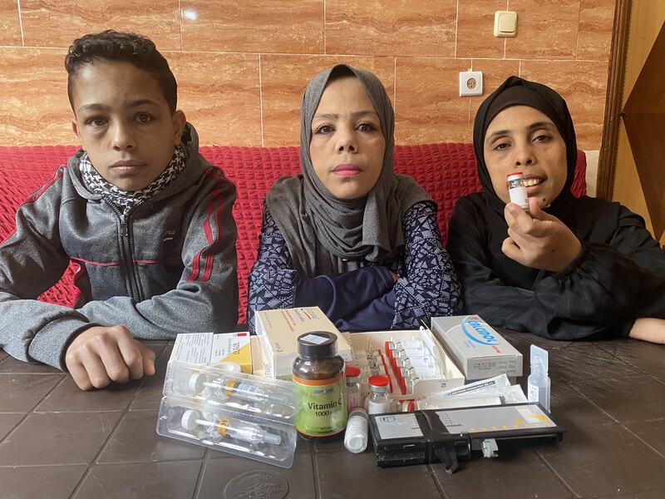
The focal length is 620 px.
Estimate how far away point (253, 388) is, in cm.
71.1
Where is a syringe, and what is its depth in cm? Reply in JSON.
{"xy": [228, 427], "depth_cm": 67.8}
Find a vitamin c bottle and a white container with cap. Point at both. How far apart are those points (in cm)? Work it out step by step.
Vitamin c bottle: pixel (320, 387), depth ≈ 65.6 cm
White container with cap: pixel (357, 431), depth ≈ 65.8 cm
Offset across the image ≈ 6.1 cm
Depth offset = 65.8 − 65.6 = 0.2 cm
Total distance = √(offset across the image² + depth offset²) = √(6.1² + 0.2²) = 6.1 cm
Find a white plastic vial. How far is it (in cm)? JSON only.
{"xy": [539, 377], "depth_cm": 72.1}
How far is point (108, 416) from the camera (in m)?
0.728
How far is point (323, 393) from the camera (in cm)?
65.8
